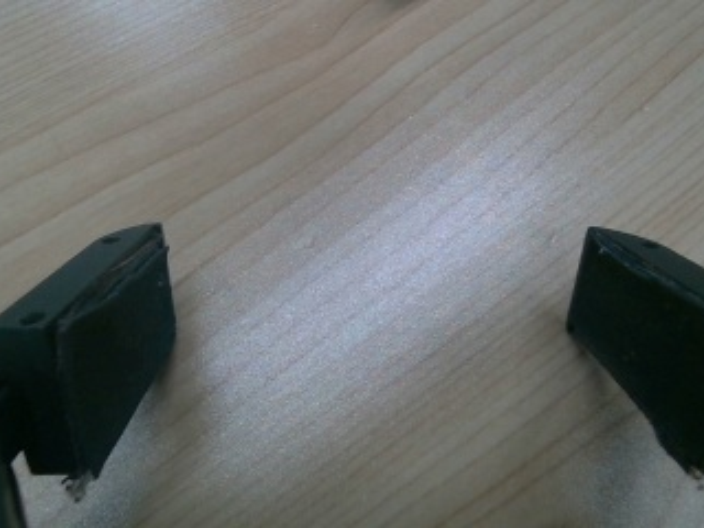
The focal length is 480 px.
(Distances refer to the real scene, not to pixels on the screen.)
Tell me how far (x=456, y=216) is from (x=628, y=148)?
51 millimetres

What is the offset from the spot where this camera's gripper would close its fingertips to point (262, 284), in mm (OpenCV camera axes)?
(-27, 3, -6)

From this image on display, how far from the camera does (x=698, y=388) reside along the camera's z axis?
67mm

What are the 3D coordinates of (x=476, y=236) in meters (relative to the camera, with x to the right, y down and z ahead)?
(0.029, -0.006, 0.112)

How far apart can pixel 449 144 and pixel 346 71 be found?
0.036m

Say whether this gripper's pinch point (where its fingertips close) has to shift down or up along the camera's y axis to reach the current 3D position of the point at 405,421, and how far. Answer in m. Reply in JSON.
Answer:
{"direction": "down", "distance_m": 0.029}

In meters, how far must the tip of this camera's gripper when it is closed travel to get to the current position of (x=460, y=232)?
0.021

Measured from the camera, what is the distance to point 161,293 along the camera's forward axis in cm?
8.5

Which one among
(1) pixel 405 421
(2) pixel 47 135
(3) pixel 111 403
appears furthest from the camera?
(2) pixel 47 135

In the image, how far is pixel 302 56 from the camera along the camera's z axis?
0.435ft

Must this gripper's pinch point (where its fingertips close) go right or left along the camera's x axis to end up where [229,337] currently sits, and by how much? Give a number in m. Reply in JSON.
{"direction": "left", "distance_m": 0.033}

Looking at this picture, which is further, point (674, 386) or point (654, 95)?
point (654, 95)

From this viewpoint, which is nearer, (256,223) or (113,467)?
(113,467)

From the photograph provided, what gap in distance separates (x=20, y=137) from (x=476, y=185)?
0.115m

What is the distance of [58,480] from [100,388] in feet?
0.109

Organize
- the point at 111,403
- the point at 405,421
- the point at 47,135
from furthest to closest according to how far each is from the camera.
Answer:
the point at 47,135 → the point at 405,421 → the point at 111,403

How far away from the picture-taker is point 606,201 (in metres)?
0.118

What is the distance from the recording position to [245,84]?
128 mm

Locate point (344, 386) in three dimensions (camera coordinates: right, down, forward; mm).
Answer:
(-2, 25, 97)

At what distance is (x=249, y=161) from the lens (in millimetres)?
118

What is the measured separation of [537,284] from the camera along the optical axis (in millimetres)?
108

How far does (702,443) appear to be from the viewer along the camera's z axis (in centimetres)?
6.7

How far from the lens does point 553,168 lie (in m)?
0.121

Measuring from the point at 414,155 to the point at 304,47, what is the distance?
0.047 meters

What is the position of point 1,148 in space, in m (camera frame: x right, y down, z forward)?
(-0.088, -0.029, 0.117)

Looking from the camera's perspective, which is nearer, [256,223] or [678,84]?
[256,223]

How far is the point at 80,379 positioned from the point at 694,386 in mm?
85
